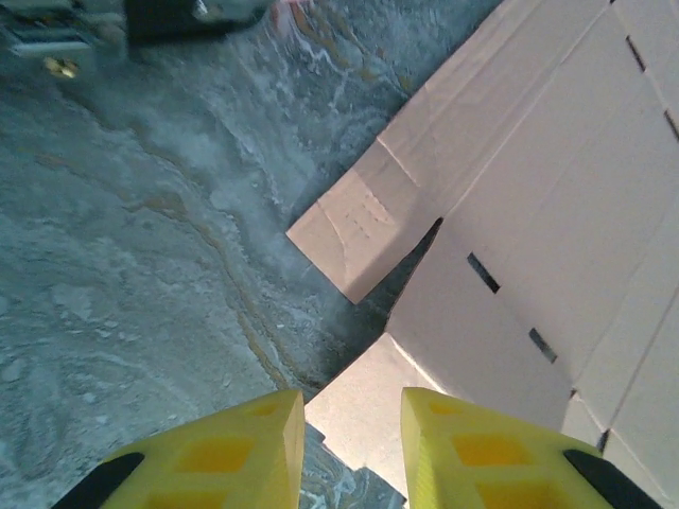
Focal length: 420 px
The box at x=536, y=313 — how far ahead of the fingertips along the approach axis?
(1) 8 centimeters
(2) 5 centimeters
(1) 8 centimeters
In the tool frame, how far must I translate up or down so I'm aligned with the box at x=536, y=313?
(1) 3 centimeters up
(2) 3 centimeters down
(2) 3 centimeters down
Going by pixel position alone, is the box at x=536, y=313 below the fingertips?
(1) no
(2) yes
(1) no
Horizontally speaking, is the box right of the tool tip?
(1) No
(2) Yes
(2) Yes
